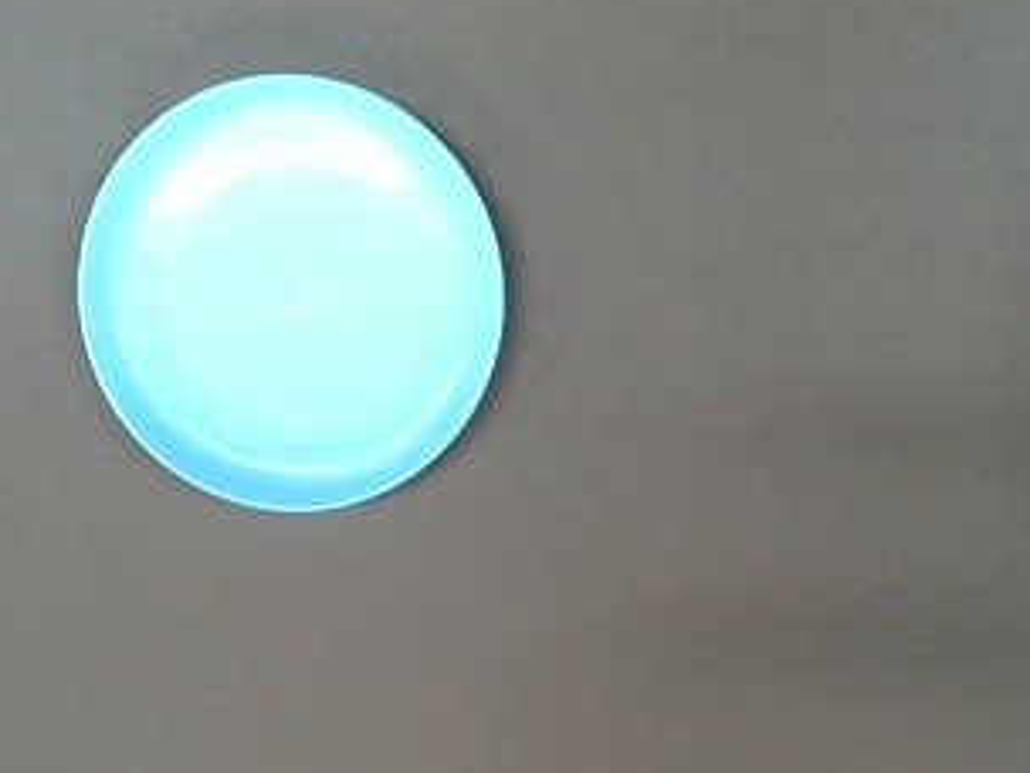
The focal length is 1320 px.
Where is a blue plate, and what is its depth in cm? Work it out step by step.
Pixel: (286, 289)
Opposite edges: (293, 76), (293, 513)
Apparent size = 513 - 76 = 437 px
Physical size: about 18.7 cm
Distance from the camera = focal length * physical size / apparent size = 1320 * 18.7 / 437 = 56.5 cm
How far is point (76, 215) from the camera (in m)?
0.582
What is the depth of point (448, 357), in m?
0.575
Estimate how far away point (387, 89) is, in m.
0.561
